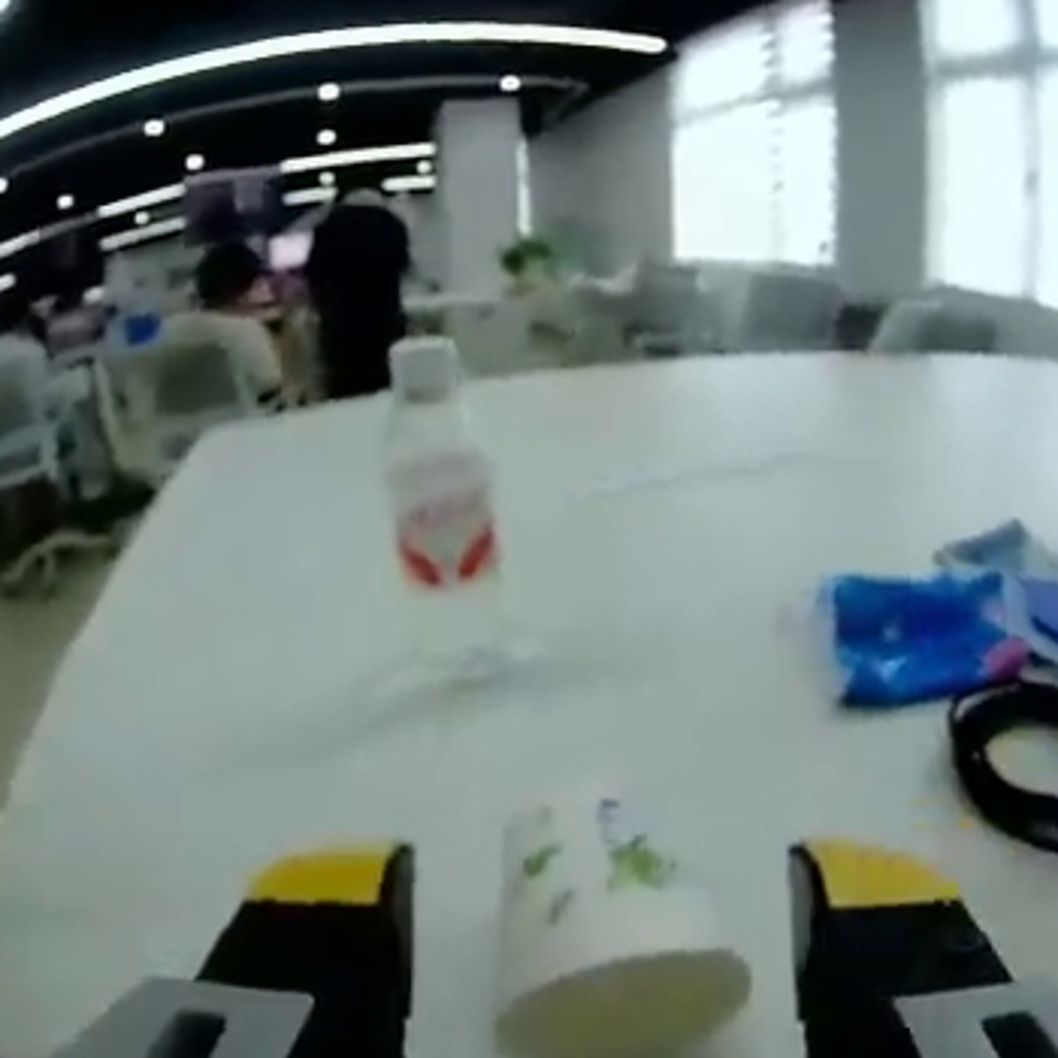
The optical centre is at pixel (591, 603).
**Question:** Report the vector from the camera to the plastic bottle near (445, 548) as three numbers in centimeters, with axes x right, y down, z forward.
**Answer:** (-6.9, -1.3, 28.9)

